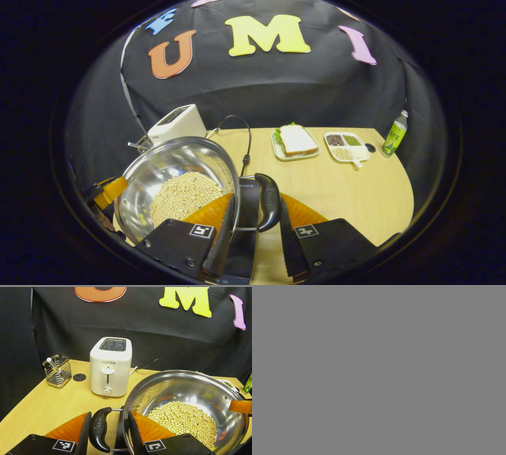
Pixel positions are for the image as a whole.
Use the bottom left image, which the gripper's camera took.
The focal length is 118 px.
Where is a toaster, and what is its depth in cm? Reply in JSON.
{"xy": [111, 366], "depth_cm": 31.9}
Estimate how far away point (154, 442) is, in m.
0.065
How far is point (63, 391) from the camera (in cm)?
38.5
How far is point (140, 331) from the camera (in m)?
0.581
